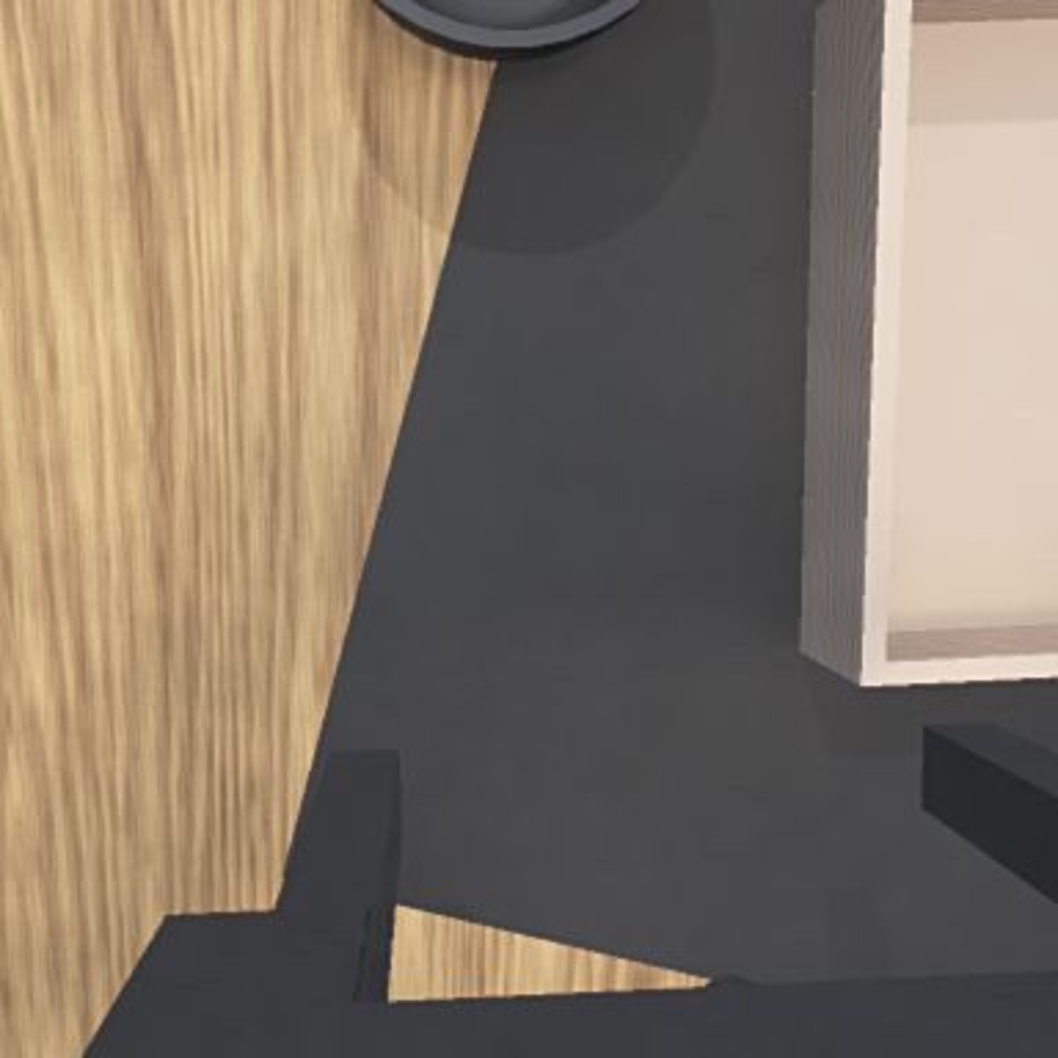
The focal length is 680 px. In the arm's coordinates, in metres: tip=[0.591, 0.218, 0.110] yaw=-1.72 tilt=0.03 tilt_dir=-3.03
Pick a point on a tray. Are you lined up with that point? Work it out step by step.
Tray: at (976, 340)
Where the gripper would land: (583, 666)
Gap right in the image ≈ 0.094 m
Gap up in the image ≈ 0.077 m
Image right, in the arm's axes = (cos(yaw), sin(yaw)) = (cos(-1.72), sin(-1.72)) = (-0.149, -0.989)
Image up, in the arm's axes = (-sin(yaw), cos(yaw)) = (0.989, -0.149)
Move = gap right × image right + gap up × image up = 0.094 × (-0.149, -0.989) + 0.077 × (0.989, -0.149) = (0.062, -0.104) m
Target = tip + move = (0.591, 0.218) + (0.062, -0.104) = (0.653, 0.114) m
Length of the move = √(0.062² + (-0.104)²) = 0.121 m
Lined up (within 0.02 m)? 0.121 ≥ 0.02, so no
